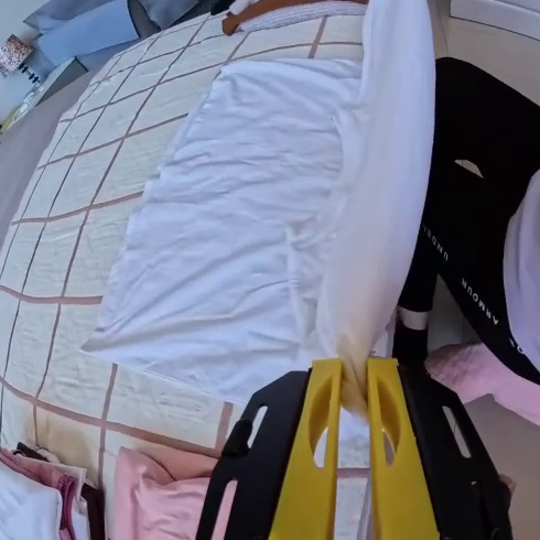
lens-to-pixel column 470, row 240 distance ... 18in
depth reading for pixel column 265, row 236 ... 17in
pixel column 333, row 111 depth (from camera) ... 19in
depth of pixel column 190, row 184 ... 20in
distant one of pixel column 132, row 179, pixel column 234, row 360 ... Pixel column 132, row 179
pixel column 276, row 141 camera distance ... 19in
